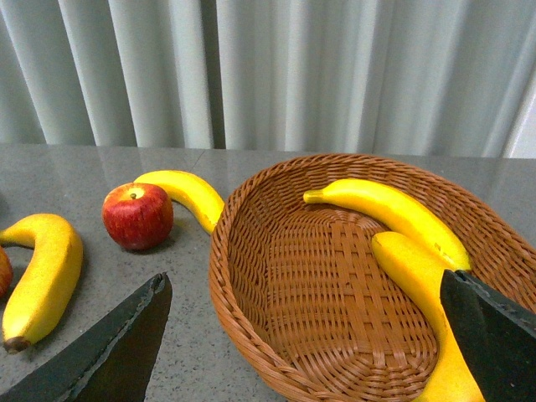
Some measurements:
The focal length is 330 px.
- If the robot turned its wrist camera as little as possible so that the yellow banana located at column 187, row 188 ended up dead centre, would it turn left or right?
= left
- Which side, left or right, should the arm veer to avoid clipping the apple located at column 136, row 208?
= right
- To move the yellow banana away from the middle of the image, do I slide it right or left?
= left
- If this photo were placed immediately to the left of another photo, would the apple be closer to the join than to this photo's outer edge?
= no
